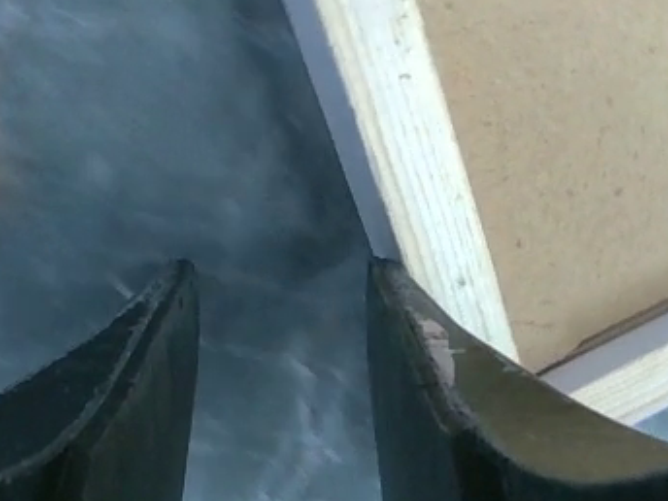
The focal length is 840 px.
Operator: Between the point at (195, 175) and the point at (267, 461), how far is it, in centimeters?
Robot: 6.3 centimeters.
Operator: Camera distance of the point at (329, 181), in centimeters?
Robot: 15.3 centimeters.
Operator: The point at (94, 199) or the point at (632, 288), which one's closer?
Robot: The point at (94, 199).
